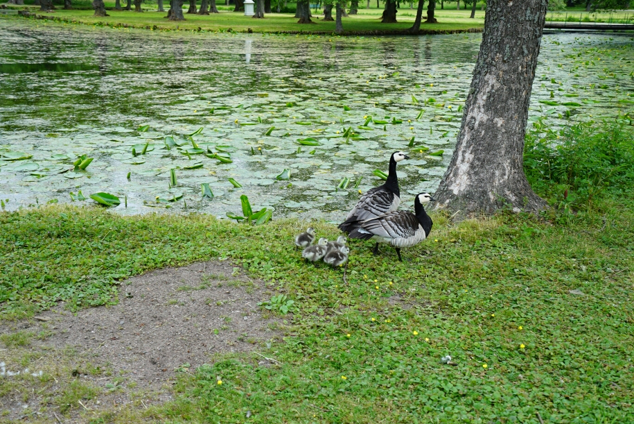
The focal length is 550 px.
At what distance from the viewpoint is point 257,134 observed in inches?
402

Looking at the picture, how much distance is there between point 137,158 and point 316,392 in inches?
243

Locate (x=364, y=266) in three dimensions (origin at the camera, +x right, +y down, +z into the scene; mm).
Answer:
(475, 543, 5476)

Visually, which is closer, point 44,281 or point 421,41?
point 44,281

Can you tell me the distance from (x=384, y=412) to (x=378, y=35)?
112 feet

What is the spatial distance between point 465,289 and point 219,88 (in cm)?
1123

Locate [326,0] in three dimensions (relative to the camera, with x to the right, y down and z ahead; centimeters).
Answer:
(55, -1289, 3328)

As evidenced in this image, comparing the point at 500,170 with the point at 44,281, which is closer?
the point at 44,281

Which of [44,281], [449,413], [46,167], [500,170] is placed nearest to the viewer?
[449,413]

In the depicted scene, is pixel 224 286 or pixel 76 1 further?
pixel 76 1

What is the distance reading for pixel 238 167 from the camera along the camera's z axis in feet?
28.0

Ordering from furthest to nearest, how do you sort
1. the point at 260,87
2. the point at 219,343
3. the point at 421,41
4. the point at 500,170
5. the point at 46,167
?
1. the point at 421,41
2. the point at 260,87
3. the point at 46,167
4. the point at 500,170
5. the point at 219,343

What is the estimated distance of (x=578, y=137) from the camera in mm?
8497

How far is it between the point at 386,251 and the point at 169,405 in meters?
3.03

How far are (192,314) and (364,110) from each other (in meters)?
8.63

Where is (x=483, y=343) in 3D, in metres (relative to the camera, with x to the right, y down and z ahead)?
(1.26, 1.00, 4.19)

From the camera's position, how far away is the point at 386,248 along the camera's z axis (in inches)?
236

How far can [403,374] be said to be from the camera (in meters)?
3.85

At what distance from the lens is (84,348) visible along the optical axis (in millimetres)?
4097

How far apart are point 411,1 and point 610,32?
15171 mm

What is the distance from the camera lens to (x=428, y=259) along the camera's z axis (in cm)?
566

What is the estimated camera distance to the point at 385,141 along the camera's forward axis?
10000 millimetres

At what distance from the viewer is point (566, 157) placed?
7.78 meters
